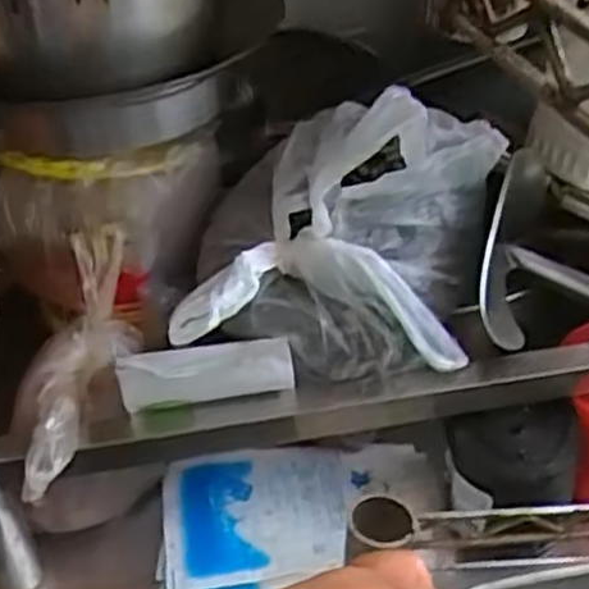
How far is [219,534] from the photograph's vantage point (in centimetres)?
65.3

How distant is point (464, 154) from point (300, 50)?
10.51 inches

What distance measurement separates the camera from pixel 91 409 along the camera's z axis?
607mm

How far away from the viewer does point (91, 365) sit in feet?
2.013

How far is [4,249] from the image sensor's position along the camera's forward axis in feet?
2.171

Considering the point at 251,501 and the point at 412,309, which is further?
the point at 251,501

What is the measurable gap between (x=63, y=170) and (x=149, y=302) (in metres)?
0.107

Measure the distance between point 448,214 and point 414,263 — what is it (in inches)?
1.61

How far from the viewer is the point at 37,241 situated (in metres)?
0.650

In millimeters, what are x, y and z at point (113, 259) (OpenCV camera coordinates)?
(-127, -24, 646)

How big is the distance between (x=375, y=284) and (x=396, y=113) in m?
0.106

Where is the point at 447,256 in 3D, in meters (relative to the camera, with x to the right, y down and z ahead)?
(0.103, -0.025, 0.610)

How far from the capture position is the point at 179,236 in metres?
0.656

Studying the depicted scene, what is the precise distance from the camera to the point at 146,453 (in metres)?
0.579

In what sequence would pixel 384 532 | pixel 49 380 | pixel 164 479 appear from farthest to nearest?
pixel 164 479 > pixel 49 380 > pixel 384 532

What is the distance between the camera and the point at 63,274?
0.662 metres

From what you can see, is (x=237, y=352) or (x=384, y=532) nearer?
(x=384, y=532)

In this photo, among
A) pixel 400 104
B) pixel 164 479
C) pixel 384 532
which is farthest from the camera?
pixel 164 479

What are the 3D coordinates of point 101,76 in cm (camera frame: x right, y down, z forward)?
(-12.8, -14.4, 62.2)

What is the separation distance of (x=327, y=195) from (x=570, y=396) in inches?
8.21

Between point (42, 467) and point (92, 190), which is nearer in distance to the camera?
point (42, 467)

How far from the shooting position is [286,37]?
0.793 meters

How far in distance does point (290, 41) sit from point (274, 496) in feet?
1.271
